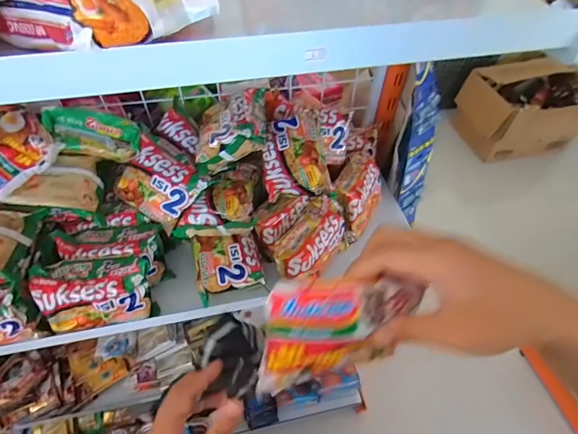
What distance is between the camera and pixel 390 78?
2.113 ft

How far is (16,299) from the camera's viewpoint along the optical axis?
47.4cm

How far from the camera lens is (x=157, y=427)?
29.8cm

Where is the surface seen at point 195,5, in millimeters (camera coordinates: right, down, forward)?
(-71, -161, 274)

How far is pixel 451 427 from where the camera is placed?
156.7 cm

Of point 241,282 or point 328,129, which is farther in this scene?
point 328,129

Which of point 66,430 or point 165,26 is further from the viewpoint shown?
point 66,430

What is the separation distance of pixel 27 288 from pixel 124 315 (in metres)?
0.127

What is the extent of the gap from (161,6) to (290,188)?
1.070ft

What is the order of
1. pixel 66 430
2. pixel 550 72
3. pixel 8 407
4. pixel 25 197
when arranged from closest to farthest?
pixel 25 197 < pixel 8 407 < pixel 66 430 < pixel 550 72

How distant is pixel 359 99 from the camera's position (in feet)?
2.700

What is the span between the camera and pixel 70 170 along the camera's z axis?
1.759 ft

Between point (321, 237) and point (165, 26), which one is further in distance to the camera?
point (321, 237)

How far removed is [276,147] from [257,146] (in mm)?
30

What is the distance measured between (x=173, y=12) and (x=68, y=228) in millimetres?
409

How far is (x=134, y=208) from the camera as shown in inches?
21.96

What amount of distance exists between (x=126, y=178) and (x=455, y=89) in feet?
6.926

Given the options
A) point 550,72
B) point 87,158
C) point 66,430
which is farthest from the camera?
point 550,72

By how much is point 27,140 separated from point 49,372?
581 millimetres

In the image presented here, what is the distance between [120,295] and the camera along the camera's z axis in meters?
0.494

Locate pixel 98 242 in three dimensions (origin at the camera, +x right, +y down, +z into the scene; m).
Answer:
(-0.277, 0.038, 0.525)

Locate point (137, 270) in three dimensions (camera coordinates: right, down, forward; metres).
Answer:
(-0.208, 0.073, 0.495)

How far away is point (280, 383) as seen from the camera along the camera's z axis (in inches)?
10.95
